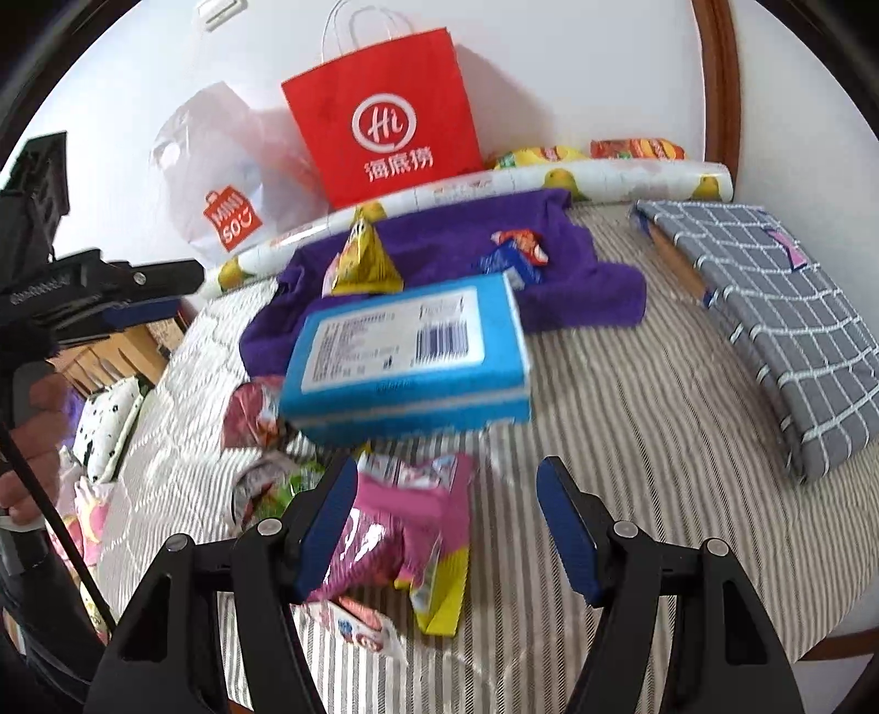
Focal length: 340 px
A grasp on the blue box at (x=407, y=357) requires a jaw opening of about 97 mm.
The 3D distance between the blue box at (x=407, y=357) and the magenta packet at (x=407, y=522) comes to 92 mm.
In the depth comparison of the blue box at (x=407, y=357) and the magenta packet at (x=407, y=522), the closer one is the magenta packet.
